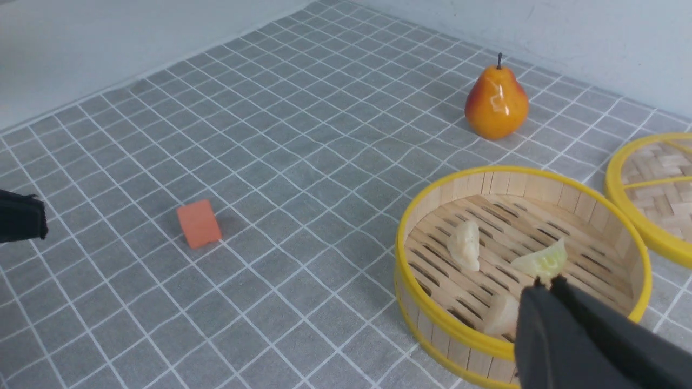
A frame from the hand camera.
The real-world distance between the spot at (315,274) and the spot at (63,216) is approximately 34.1cm.
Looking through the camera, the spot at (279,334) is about 47.3cm away.
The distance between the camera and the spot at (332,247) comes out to 54.5cm.
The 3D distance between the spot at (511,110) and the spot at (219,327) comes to 42.3cm.
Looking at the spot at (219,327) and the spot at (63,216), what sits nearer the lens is the spot at (219,327).
